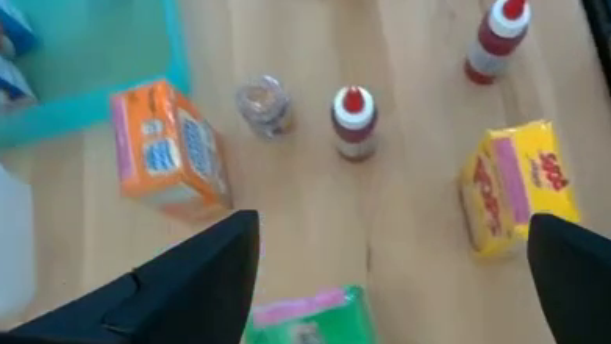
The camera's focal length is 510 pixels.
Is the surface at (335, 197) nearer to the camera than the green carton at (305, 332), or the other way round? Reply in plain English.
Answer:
Looks like the green carton at (305, 332).
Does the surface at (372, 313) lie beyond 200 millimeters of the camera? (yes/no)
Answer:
Yes.
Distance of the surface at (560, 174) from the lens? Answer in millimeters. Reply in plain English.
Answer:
About 289 millimeters.
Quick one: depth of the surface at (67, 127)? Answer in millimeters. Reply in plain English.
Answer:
The surface at (67, 127) sits about 458 millimeters away.
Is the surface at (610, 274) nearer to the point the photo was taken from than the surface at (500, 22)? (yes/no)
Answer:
Yes.
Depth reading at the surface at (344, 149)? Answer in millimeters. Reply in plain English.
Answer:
Roughly 406 millimeters from the viewpoint.
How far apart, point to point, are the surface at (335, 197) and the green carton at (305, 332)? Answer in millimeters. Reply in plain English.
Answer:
I get 160 millimeters.
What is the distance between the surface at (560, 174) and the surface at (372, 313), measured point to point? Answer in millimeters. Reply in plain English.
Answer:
Roughly 187 millimeters in a straight line.
